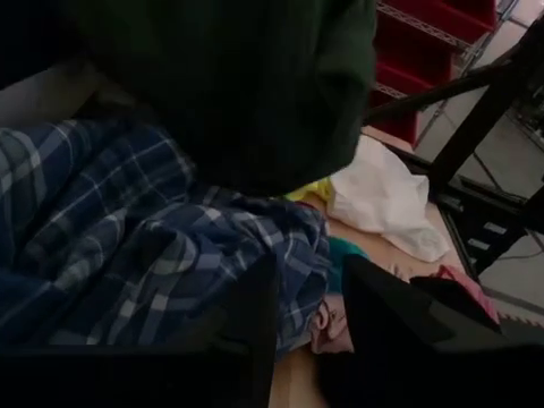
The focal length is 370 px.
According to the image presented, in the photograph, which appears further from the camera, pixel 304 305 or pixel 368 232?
pixel 368 232

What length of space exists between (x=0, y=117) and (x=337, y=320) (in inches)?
10.37

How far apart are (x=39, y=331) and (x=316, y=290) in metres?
0.174

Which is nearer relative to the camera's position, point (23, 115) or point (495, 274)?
point (23, 115)

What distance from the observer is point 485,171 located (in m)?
3.296

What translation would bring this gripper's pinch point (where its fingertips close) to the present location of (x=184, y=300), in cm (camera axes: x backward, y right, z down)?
(-3.7, -4.7, 1.8)

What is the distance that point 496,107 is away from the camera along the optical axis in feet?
1.883

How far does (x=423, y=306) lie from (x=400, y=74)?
81.25 inches

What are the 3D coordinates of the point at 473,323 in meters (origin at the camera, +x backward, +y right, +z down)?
(-0.065, 0.036, 0.022)

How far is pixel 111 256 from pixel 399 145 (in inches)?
28.66

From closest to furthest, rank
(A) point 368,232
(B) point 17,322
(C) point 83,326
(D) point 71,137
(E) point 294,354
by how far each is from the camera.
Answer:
(B) point 17,322 < (C) point 83,326 < (D) point 71,137 < (E) point 294,354 < (A) point 368,232

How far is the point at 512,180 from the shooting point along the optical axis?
129.48 inches

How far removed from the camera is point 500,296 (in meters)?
2.011

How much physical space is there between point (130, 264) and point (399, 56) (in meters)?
2.173

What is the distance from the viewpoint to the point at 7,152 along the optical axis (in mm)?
132

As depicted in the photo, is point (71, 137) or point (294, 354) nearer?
point (71, 137)

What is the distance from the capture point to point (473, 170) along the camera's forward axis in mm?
3249

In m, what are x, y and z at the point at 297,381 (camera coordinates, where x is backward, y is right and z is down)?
(-0.295, 0.021, 0.144)

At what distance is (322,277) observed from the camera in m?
0.250

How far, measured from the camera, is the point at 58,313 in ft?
0.353

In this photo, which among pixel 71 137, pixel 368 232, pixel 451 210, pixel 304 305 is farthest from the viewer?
pixel 451 210

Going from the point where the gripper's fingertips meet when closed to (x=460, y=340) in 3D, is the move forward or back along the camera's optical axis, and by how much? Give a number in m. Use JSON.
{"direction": "back", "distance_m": 0.051}

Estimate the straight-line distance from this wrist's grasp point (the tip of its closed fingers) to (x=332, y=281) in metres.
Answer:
0.210

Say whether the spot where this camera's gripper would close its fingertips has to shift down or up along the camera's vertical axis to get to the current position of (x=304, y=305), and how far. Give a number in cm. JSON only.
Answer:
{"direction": "down", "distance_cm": 4.7}

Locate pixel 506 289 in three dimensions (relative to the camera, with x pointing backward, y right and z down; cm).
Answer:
(-208.3, 136.0, 49.7)

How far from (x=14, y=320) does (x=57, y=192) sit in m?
0.096

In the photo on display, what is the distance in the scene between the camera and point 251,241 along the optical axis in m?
0.194
